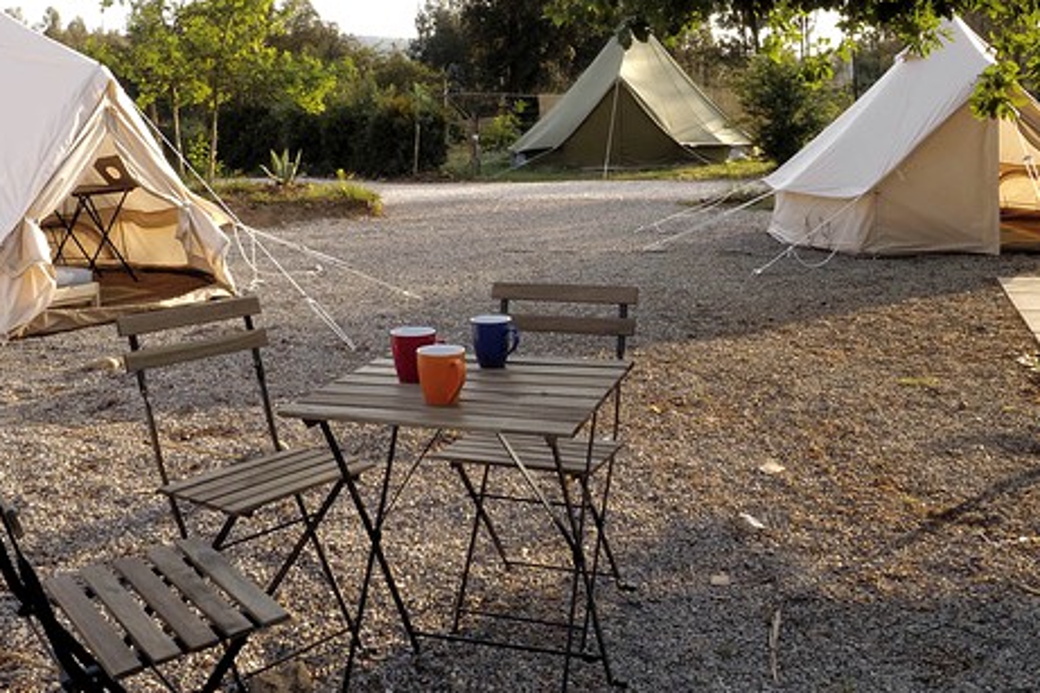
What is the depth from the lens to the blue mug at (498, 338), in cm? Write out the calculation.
Opposite edges: (495, 313), (495, 370)
Physical size parallel to the image plane ≈ 15.5 cm
Size in the image = 370 - 313 = 57 px
Focal length ≈ 1130 px
Distance from the camera = focal length × physical size / size in the image = 1130 × 15.5 / 57 = 307.3 cm
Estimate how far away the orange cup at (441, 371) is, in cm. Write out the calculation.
Opposite edges: (441, 343), (441, 407)
Physical size parallel to the image plane ≈ 15.5 cm
Size in the image = 407 - 343 = 64 px
Distance from the camera = focal length × physical size / size in the image = 1130 × 15.5 / 64 = 273.7 cm
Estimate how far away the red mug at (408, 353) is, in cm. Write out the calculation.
Opposite edges: (413, 325), (413, 384)
Physical size parallel to the image plane ≈ 15.5 cm
Size in the image = 384 - 325 = 59 px
Distance from the camera = focal length × physical size / size in the image = 1130 × 15.5 / 59 = 296.9 cm
